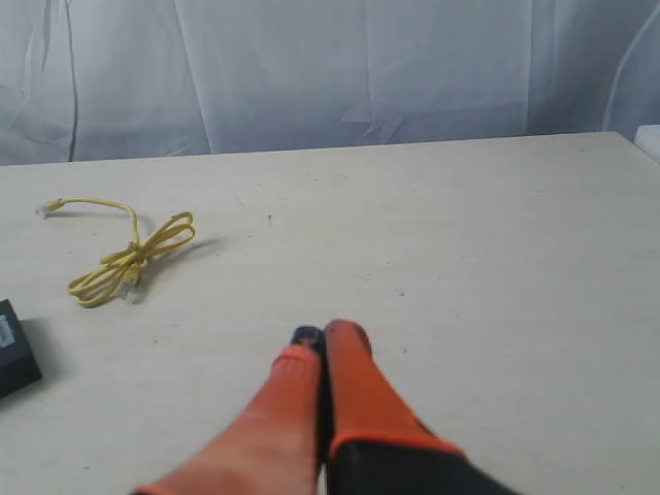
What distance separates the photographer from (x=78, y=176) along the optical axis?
0.663 meters

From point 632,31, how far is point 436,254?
452 millimetres

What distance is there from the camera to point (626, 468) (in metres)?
0.282

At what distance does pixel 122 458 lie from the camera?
1.012 ft

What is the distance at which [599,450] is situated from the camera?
0.960 ft

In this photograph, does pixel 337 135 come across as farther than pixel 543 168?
Yes

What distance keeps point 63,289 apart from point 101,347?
0.098 meters

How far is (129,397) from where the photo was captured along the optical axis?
348 millimetres

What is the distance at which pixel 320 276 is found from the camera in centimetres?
44.4

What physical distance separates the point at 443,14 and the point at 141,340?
20.87 inches

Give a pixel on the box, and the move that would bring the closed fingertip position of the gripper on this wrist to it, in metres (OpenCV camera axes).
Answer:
(15,352), offset (-0.217, 0.055, 0.238)

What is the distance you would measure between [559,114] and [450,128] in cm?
15.1

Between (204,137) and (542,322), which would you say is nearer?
(542,322)

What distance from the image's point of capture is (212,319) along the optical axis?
40.8 cm

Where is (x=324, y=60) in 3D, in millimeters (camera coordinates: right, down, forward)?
(-6, -226, 690)

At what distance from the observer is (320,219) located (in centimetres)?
52.8

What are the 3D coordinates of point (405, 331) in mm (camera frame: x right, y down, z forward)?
(58, 78, 382)

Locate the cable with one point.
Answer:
[129, 257]

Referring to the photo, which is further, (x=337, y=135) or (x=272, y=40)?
(x=337, y=135)
